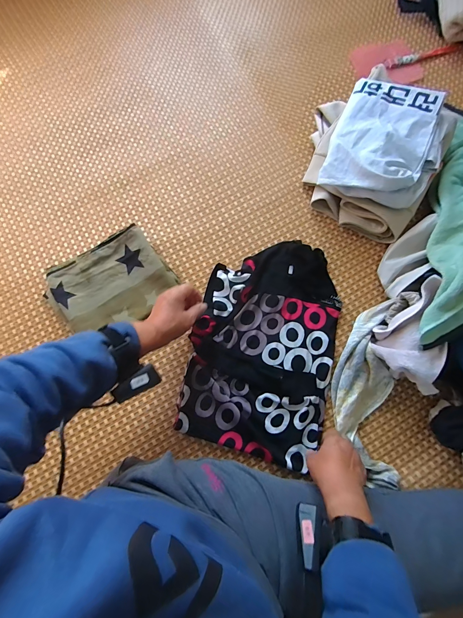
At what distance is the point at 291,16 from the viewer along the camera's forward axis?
0.749 meters

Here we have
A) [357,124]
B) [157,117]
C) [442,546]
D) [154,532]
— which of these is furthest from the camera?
[157,117]

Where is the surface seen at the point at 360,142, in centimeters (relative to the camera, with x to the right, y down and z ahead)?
(24.6, -31.8, 55.7)

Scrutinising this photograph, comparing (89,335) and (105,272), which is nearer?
(89,335)

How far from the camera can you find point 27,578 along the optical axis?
155 millimetres

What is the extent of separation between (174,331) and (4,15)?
92.8 centimetres

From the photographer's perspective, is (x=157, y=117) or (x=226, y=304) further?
(x=157, y=117)

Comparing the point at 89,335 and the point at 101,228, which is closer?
the point at 89,335

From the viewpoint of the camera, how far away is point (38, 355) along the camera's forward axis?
0.343 metres

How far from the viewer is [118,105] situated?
68.5 centimetres

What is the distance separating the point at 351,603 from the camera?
0.298 meters

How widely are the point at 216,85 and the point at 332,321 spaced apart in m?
0.617

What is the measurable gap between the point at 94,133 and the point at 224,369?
0.612 metres

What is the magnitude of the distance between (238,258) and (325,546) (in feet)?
1.591

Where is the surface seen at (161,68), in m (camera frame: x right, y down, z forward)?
(-0.169, -0.582, 0.708)

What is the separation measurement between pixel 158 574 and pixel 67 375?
238 millimetres

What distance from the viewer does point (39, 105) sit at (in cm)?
67.4

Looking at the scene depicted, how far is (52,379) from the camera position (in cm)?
33.5

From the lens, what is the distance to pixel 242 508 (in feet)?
1.336

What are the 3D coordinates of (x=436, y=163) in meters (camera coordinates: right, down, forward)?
(0.394, -0.281, 0.562)

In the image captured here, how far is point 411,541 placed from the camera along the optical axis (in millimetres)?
421

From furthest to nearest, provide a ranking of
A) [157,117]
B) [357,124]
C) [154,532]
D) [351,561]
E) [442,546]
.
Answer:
[157,117], [357,124], [442,546], [351,561], [154,532]

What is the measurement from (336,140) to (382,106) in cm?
12.2
